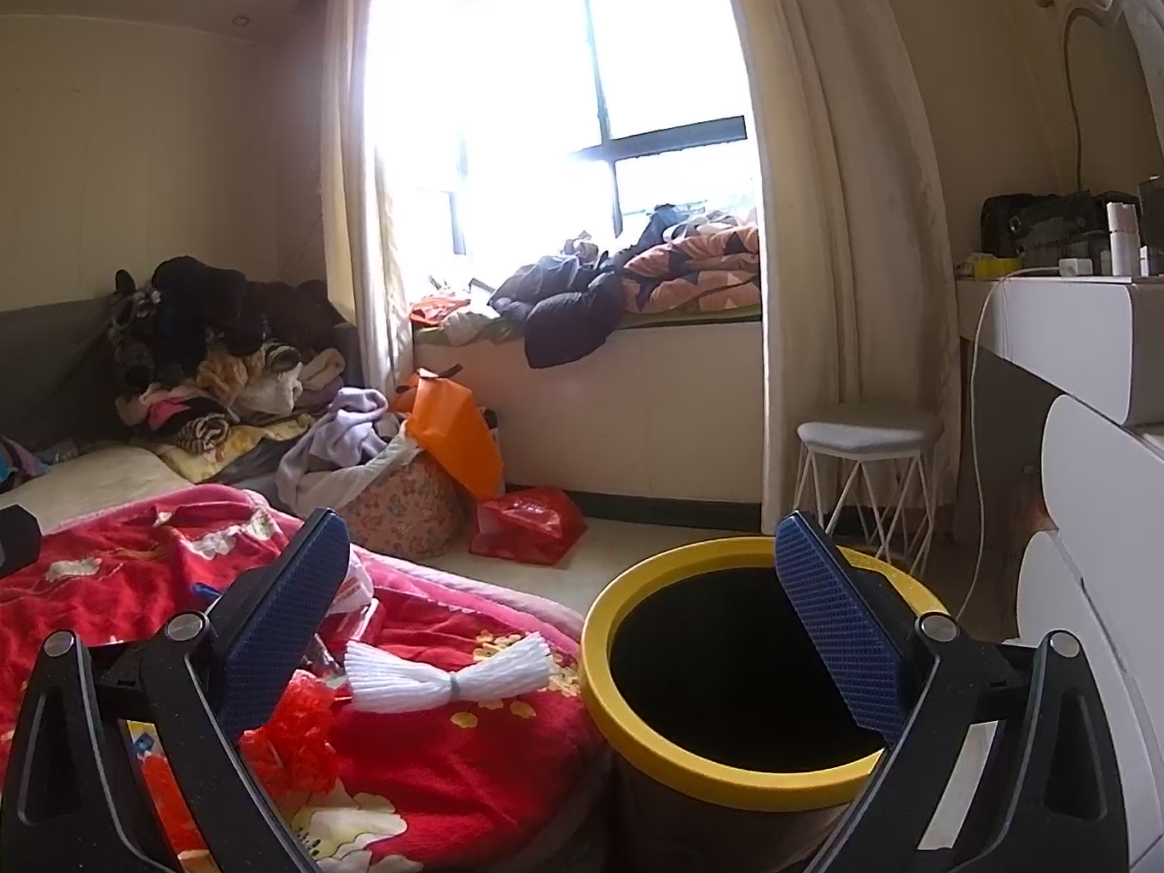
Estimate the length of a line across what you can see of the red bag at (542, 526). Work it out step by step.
Actual span ≈ 34.4 cm
Endpoints: (477, 515), (583, 533)
Apparent span = √((583 − 477)² + (533 − 515)²) = 108 px
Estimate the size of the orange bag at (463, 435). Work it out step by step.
Actual span ≈ 40.6 cm
Endpoints: (416, 390), (503, 474)
Apparent span = √((503 − 416)² + (474 − 390)²) = 121 px
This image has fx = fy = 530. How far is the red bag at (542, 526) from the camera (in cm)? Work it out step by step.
Depth = focal length × actual span / apparent span = 530 × 34.4 / 108 = 168.8 cm
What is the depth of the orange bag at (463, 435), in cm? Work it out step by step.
Depth = focal length × actual span / apparent span = 530 × 40.6 / 121 = 177.8 cm
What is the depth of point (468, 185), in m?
2.651
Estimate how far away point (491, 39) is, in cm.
245.2
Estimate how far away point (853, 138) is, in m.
1.078
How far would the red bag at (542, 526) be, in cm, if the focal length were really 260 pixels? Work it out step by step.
Depth = focal length × actual span / apparent span = 260 × 34.4 / 108 = 82.8 cm
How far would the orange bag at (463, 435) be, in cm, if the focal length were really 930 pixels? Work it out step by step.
Depth = focal length × actual span / apparent span = 930 × 40.6 / 121 = 312.0 cm
